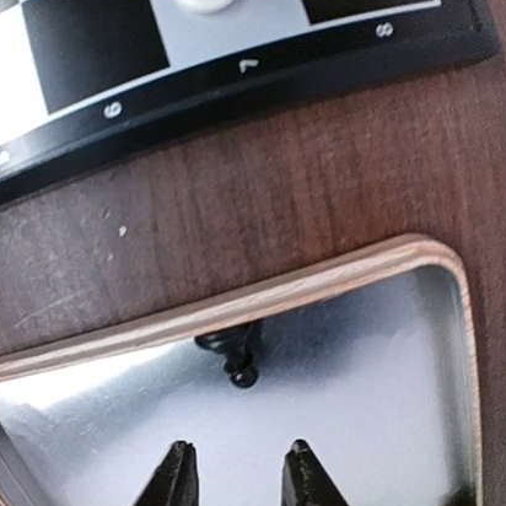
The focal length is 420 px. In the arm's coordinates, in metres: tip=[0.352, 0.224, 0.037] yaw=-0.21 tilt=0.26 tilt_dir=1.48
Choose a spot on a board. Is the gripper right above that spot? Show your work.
Board: pixel (4, 69)
Going straight down, the gripper lands at: (242, 404)
Gap right in the image ≈ -0.056 m
Gap up in the image ≈ 0.096 m
Image right, in the arm's axes = (cos(yaw), sin(yaw)) = (cos(-0.21), sin(-0.21)) = (0.978, -0.208)
Image up, in the arm's axes = (-sin(yaw), cos(yaw)) = (0.208, 0.978)
Move = gap right · image right + gap up · image up = -0.056 · (0.978, -0.208) + 0.096 · (0.208, 0.978) = (-0.035, 0.106) m
New position = tip + move = (0.352, 0.224) + (-0.035, 0.106) = (0.317, 0.330) m
Length of the move = √((-0.035)² + 0.106²) = 0.112 m
Lined up (within 0.02 m)? 0.112 ≥ 0.02, so no
